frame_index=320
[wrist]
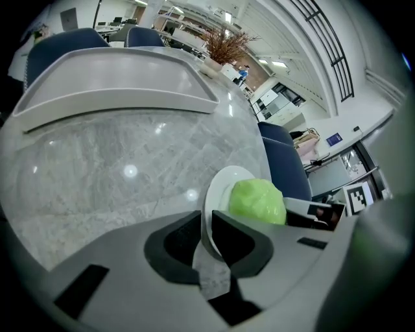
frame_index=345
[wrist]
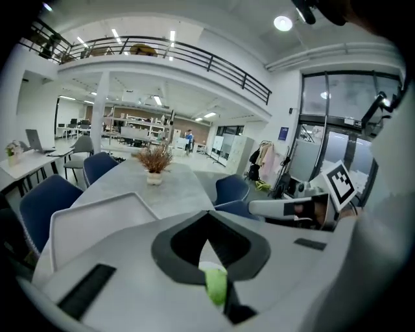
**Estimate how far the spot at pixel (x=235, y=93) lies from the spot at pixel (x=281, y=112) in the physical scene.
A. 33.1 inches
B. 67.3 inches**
B. 67.3 inches

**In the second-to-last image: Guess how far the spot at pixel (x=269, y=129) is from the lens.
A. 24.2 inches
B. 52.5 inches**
A. 24.2 inches

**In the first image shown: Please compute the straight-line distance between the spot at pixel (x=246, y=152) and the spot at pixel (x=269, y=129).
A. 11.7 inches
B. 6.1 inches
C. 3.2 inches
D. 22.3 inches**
D. 22.3 inches

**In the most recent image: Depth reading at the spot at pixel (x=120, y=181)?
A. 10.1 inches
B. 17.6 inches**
B. 17.6 inches

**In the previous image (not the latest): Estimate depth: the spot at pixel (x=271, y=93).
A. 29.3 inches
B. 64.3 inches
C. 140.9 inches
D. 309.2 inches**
C. 140.9 inches

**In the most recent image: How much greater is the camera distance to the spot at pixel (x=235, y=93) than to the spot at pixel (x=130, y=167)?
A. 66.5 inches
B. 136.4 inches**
A. 66.5 inches

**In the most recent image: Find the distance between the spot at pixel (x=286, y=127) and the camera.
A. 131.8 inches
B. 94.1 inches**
B. 94.1 inches

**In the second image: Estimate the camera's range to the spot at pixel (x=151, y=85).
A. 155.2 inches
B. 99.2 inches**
B. 99.2 inches

